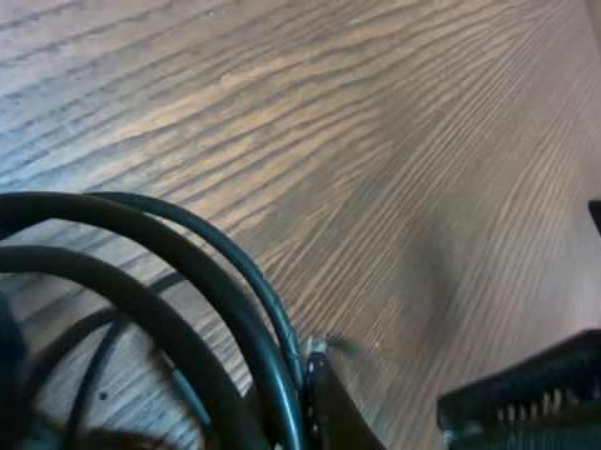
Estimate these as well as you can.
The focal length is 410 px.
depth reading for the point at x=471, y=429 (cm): 16.4
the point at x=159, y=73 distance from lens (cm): 14.6
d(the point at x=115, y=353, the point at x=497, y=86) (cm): 33.8
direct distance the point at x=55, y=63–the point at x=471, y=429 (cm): 20.1
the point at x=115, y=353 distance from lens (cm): 12.6
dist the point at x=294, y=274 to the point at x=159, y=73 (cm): 9.4
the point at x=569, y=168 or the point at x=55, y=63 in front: point at x=55, y=63
